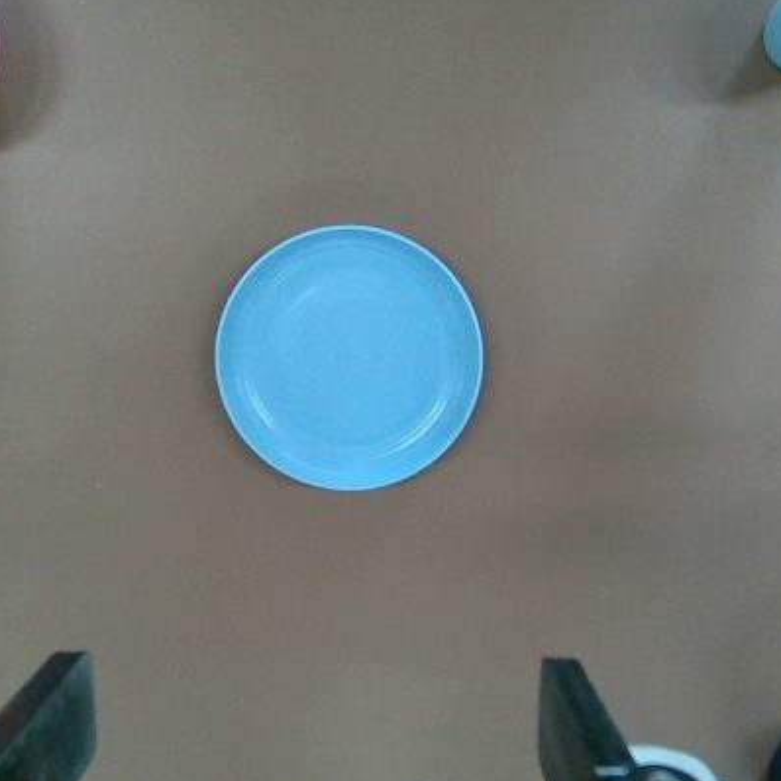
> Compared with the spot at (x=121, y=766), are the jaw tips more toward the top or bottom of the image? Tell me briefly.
The jaw tips are nearer the top of the image than the spot at (x=121, y=766).
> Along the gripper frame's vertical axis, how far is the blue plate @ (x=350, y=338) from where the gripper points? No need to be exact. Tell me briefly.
Around 0.06m up, I think.
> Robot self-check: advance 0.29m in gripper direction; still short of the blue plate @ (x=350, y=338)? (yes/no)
yes
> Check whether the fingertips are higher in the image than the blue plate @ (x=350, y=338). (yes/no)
No.
